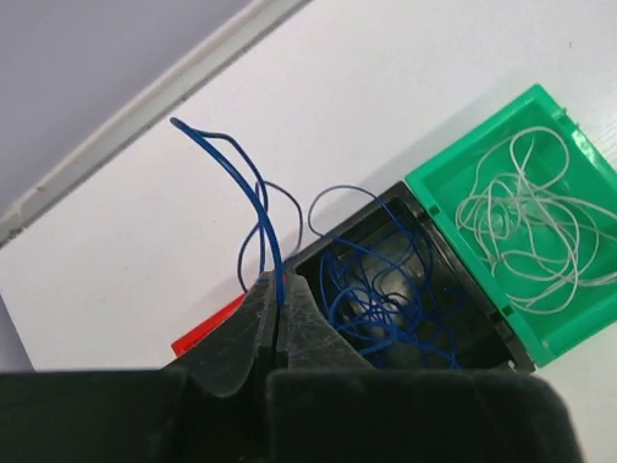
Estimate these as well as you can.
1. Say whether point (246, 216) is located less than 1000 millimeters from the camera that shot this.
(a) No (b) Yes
b
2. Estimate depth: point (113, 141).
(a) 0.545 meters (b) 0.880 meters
a
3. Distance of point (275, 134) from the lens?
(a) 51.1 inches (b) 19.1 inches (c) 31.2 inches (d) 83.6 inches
b
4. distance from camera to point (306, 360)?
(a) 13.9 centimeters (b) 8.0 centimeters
b
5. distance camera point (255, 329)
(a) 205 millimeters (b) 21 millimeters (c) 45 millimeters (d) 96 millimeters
d
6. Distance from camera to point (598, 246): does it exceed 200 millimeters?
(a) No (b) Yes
b
